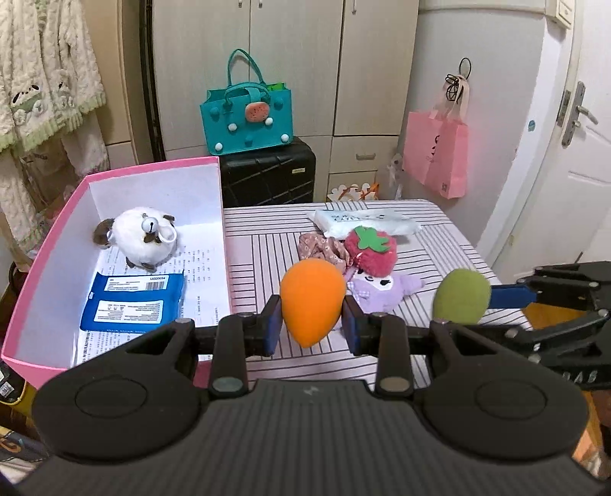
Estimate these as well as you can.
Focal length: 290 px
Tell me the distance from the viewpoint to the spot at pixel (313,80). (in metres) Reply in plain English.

The camera sees the spot at pixel (313,80) at a depth of 1.006 metres.

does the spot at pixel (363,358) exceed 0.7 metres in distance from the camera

No

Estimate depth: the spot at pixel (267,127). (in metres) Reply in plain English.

Looking through the camera, the spot at pixel (267,127) is about 0.908 metres away.

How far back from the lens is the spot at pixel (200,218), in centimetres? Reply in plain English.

The z-distance from the camera to the spot at pixel (200,218) is 40.8 centimetres.

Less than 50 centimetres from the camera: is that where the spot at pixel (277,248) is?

Yes

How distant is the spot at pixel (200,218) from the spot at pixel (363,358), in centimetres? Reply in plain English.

Straight-line distance, the spot at pixel (363,358) to the spot at pixel (200,218): 30.0 centimetres.

